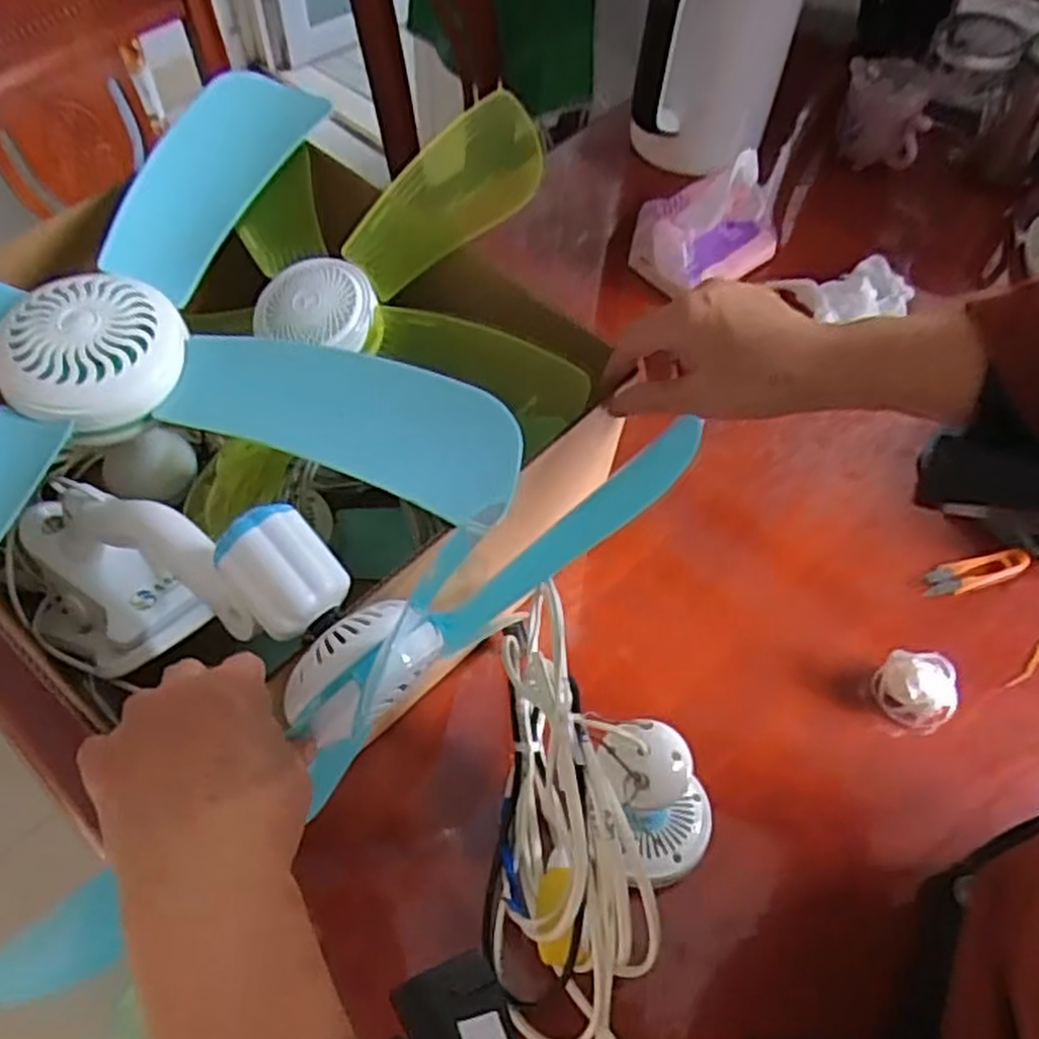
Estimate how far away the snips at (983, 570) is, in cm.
64.1
